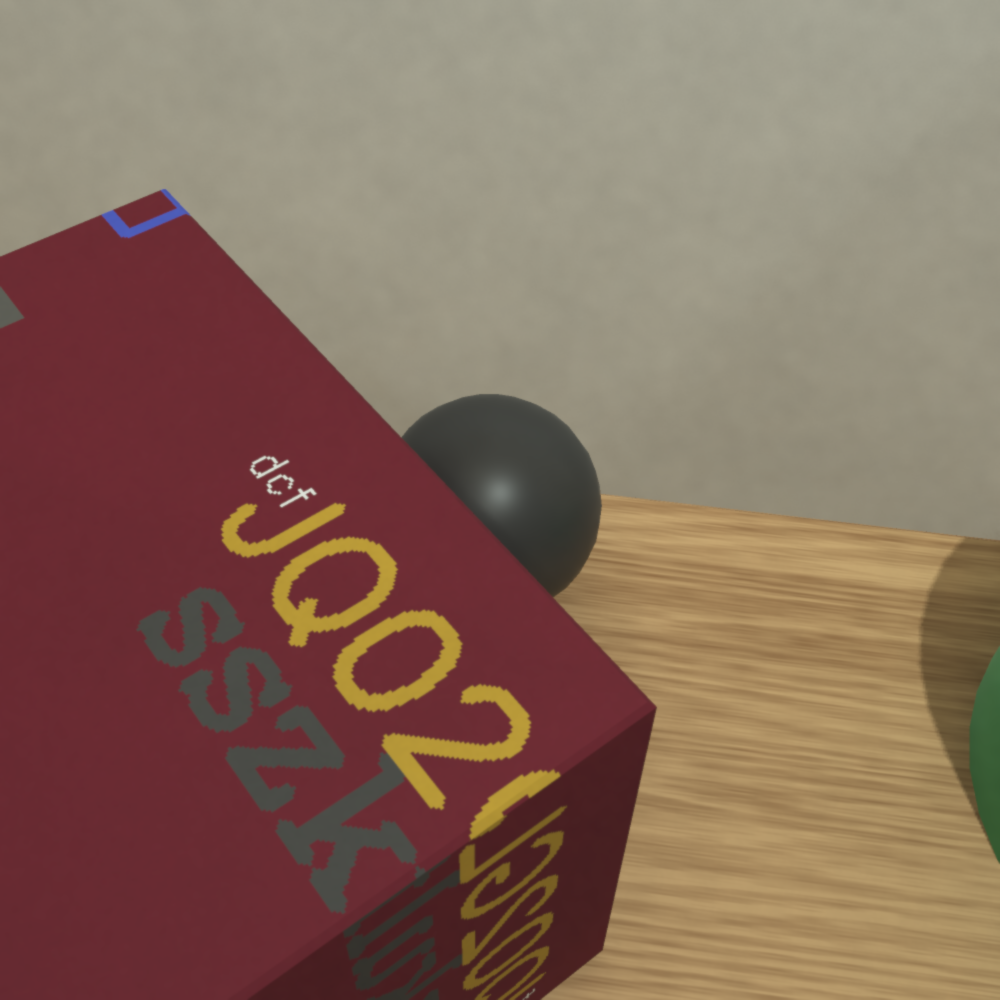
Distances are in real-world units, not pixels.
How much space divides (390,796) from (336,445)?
0.05 metres

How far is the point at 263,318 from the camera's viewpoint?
0.17 meters

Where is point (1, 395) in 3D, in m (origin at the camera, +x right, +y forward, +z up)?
(-0.064, 0.161, 0.013)

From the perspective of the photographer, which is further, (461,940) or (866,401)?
(866,401)

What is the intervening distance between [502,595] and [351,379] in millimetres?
615

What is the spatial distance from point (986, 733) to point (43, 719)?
15.1cm

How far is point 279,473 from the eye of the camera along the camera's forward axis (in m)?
0.15

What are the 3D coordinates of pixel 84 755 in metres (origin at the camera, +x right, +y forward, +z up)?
(-0.043, 0.130, -0.026)

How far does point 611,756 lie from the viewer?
0.14m

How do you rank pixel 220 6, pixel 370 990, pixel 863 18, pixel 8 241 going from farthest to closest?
1. pixel 8 241
2. pixel 220 6
3. pixel 863 18
4. pixel 370 990

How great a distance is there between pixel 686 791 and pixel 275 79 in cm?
47.4

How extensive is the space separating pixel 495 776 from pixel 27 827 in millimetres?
47

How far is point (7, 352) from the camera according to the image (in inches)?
6.54

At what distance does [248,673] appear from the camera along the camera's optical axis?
0.14 m

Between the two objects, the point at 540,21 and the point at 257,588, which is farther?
the point at 540,21

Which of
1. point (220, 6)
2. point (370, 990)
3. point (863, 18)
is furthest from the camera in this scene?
point (220, 6)

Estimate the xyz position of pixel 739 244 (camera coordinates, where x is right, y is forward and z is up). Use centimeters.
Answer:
(12.0, 62.9, 12.8)

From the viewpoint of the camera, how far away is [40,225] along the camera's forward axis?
0.69 m

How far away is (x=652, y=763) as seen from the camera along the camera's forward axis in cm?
21.5

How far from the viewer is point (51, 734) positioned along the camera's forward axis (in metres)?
0.13

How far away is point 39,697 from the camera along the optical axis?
0.13 m

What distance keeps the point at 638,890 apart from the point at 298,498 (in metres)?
0.09
